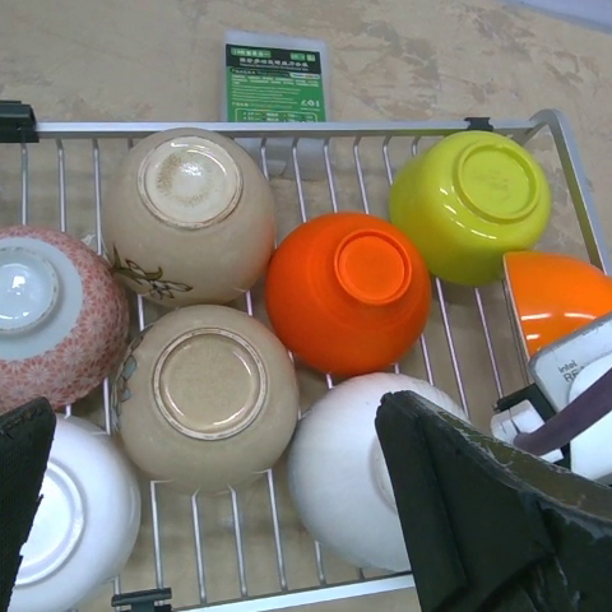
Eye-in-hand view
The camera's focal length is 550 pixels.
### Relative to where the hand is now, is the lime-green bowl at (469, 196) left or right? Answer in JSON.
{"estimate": "right"}

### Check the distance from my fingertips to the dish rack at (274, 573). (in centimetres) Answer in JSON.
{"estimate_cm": 25.7}

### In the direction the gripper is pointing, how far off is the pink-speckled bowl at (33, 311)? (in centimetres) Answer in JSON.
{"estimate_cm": 10.6}

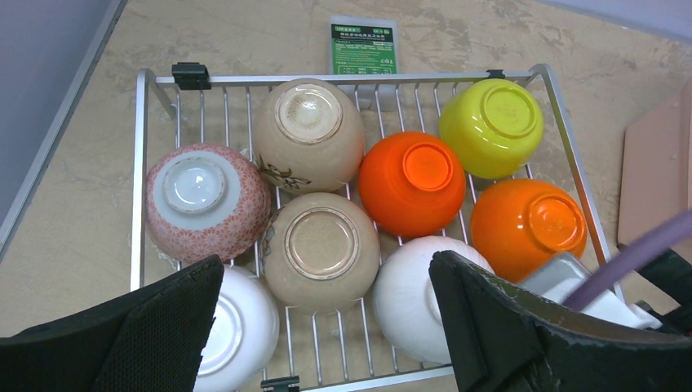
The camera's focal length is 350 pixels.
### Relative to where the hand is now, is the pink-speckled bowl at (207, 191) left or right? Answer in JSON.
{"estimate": "left"}

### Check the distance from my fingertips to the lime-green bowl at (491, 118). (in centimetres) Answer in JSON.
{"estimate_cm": 26.8}

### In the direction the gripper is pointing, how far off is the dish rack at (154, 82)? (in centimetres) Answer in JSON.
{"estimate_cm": 22.7}

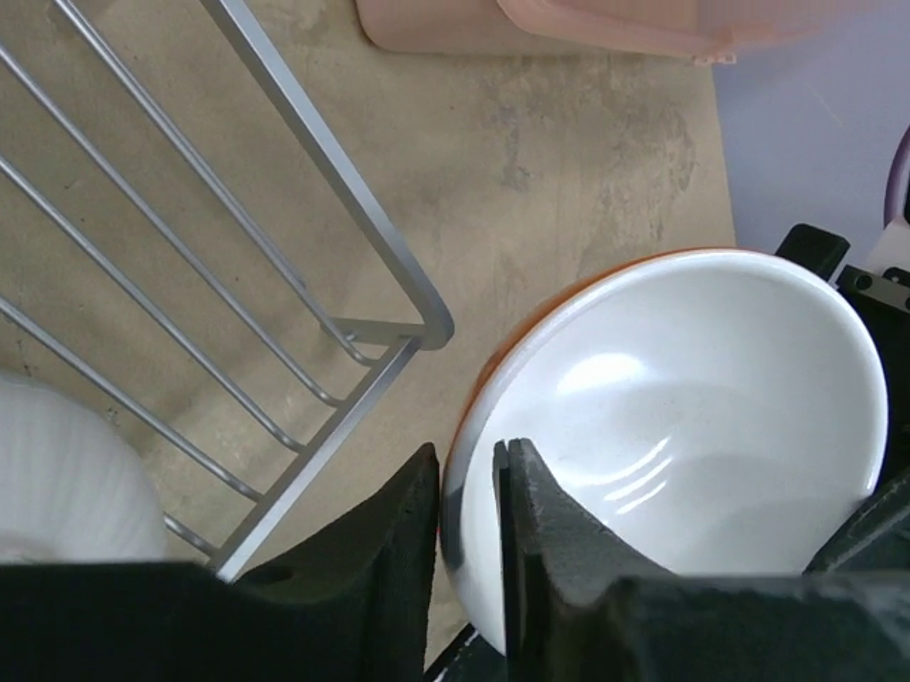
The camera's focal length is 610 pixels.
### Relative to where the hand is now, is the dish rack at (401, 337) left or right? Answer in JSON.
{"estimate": "left"}

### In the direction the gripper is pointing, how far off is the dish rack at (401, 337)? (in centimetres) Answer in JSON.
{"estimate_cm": 9.6}

